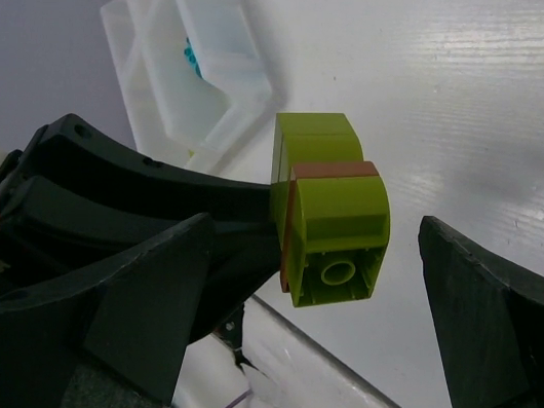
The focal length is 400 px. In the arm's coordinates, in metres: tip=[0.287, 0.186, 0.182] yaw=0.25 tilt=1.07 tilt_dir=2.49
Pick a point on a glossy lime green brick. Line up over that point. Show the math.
Glossy lime green brick: at (340, 221)
Spot straight below the gripper: (518, 181)
Error right in the picture ≈ 0.017 m (measured in the arm's xy plane; from this camera angle, the point appears left of the landing spot)
Error up in the picture ≈ 0.004 m
Picture right, in the arm's axes = (cos(yaw), sin(yaw)) = (cos(0.25), sin(0.25)) = (0.969, 0.247)
Picture up, in the arm's axes = (-sin(yaw), cos(yaw)) = (-0.247, 0.969)
Move = error right × picture right + error up × picture up = 0.017 × (0.969, 0.247) + 0.004 × (-0.247, 0.969) = (0.015, 0.008) m
Goal = tip + move = (0.287, 0.186) + (0.015, 0.008) = (0.302, 0.194) m
Length of the move = √(0.015² + 0.008²) = 0.017 m
Lined up before moving (within 0.02 m)? 0.017 < 0.02, so yes
